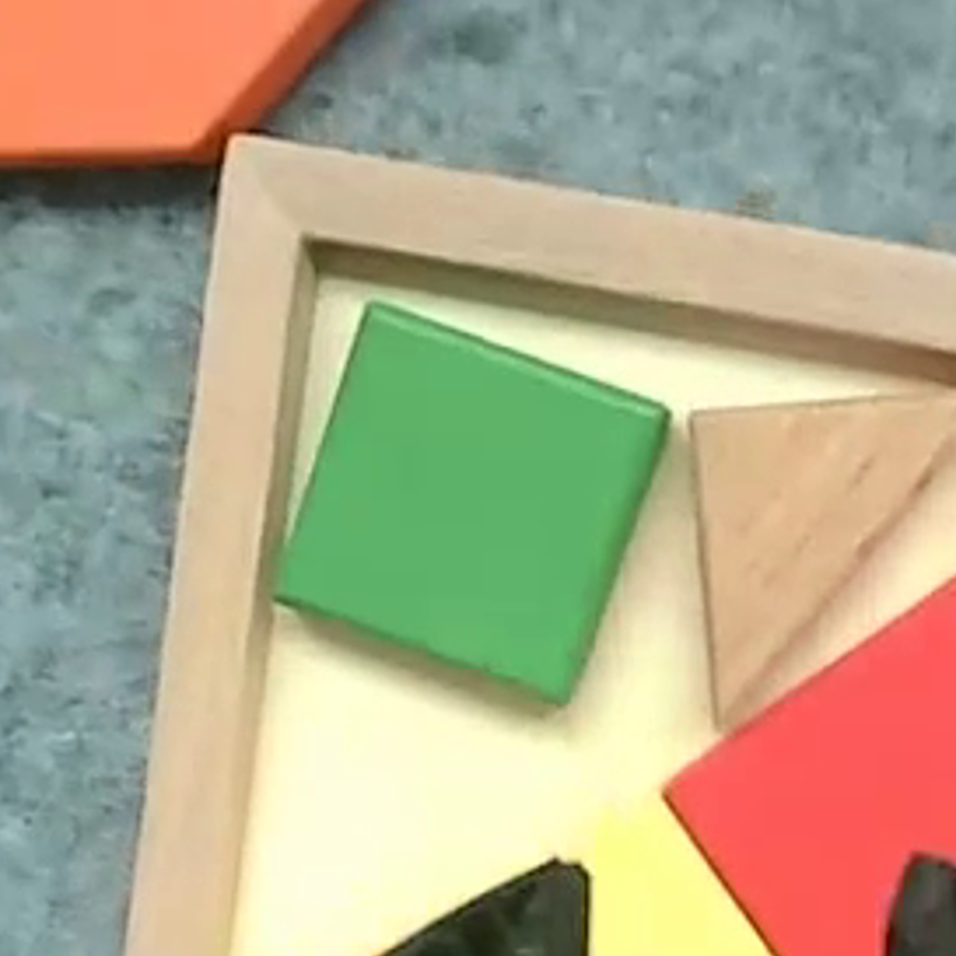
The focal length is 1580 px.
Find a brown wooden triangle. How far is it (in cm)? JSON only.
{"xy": [803, 481], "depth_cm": 16.9}
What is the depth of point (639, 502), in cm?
17.2
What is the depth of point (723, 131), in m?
0.177
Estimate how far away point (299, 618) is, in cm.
18.4
